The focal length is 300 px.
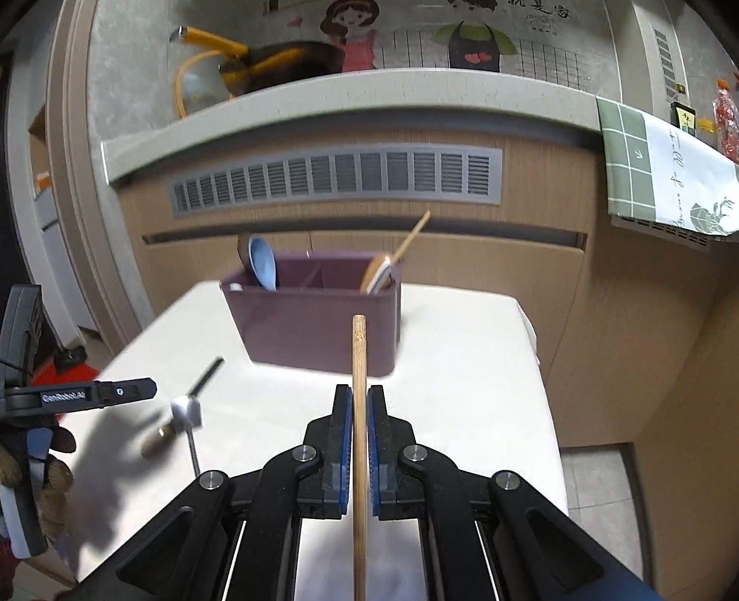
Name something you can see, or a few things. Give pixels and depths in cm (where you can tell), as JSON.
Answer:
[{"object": "metal utensil", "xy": [187, 415], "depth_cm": 26.7}, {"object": "thin stick", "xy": [412, 236], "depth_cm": 29.8}, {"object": "purple holder", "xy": [313, 321], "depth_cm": 28.7}, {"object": "blue spoon", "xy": [263, 269], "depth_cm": 33.4}, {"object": "wooden spoon", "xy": [381, 273], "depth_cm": 29.8}, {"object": "bamboo chopstick", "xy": [359, 375]}]

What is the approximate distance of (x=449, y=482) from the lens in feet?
0.21

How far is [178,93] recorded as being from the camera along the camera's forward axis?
1.883 feet

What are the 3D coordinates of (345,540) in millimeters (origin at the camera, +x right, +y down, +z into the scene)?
(-16, 171, 165)

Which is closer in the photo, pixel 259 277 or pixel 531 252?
pixel 259 277

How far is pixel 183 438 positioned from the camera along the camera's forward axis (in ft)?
0.79

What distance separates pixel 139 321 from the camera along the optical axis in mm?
612

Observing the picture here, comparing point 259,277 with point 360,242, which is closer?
point 259,277

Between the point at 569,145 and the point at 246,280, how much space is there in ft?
1.55

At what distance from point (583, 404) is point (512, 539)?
2.211 feet

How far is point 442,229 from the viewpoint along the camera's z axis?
432 millimetres

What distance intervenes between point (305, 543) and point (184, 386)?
24.2 cm

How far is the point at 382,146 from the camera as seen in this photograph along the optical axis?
38.4 cm

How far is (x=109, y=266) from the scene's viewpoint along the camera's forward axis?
50.5cm

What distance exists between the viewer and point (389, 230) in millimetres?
450

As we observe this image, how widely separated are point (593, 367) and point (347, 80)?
65.0cm

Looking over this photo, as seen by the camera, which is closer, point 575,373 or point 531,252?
point 531,252

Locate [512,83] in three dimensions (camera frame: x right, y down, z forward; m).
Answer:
(0.183, -0.278, 0.278)
